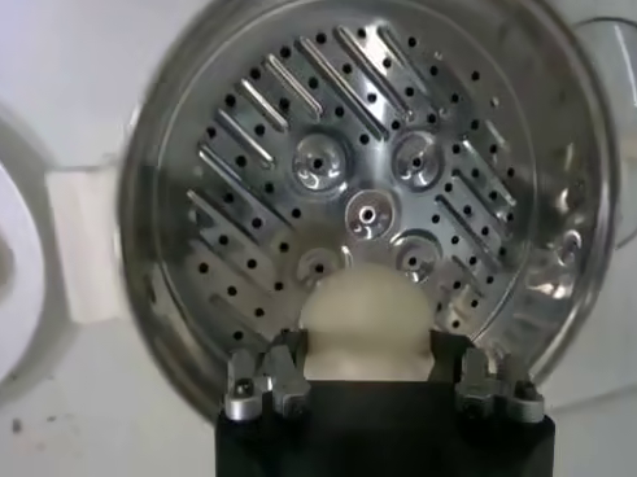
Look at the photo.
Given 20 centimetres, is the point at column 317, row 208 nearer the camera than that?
no
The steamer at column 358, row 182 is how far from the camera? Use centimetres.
29.2 centimetres.
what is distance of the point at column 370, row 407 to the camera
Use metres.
The depth is 0.151 metres.
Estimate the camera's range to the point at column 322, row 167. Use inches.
I'd say 11.2 inches.
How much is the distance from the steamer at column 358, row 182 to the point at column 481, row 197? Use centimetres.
Best guess: 10.2 centimetres.
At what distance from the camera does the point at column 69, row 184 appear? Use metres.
0.217 metres, roughly.
